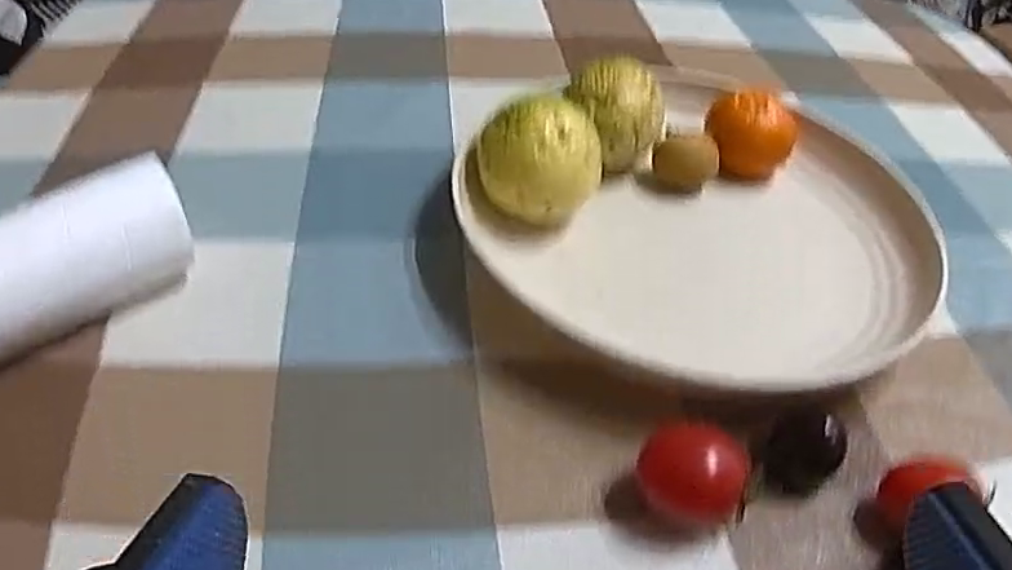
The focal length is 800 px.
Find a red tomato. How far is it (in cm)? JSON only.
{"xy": [692, 475], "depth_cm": 24.3}
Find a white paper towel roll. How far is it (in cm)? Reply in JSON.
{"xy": [103, 241], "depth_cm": 27.4}
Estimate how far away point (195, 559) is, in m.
0.09
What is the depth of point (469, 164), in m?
0.36
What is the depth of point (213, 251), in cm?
33.4
